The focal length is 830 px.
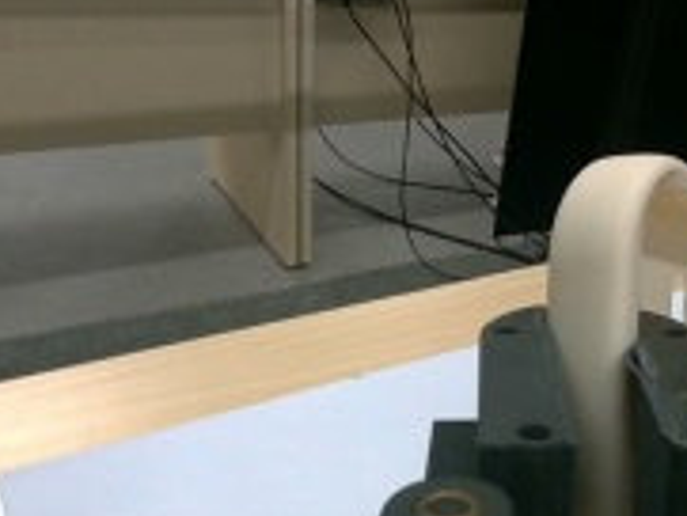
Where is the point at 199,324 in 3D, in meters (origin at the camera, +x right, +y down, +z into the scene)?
(-0.272, 0.133, 1.702)

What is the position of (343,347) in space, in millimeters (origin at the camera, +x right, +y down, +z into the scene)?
(1, 54, 507)

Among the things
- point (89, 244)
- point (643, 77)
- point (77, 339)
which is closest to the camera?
point (643, 77)

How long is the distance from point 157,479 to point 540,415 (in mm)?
323

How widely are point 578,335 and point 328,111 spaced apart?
1.680 meters

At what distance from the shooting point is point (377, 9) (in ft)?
5.418

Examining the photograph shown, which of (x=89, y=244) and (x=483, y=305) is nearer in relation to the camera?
(x=483, y=305)

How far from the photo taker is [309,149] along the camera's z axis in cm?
178.6

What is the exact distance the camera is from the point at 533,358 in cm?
9.5

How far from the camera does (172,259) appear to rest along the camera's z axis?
193.5 cm

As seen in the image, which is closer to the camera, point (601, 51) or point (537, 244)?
point (601, 51)

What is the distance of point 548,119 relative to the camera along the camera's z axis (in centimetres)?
151.3

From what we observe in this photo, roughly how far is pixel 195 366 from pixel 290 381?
56 mm

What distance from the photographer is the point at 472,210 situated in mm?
2161

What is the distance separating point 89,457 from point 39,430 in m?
0.060

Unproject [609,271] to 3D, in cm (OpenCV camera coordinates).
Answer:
(3.3, 0.1, 10.0)

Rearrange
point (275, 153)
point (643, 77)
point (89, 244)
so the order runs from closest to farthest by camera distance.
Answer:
point (643, 77) → point (275, 153) → point (89, 244)

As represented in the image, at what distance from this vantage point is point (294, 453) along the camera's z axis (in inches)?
15.43

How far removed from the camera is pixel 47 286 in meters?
1.818

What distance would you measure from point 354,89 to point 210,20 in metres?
0.305

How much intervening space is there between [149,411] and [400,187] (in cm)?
184.8

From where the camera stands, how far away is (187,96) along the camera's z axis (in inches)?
65.49

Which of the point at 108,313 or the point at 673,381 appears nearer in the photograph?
the point at 673,381
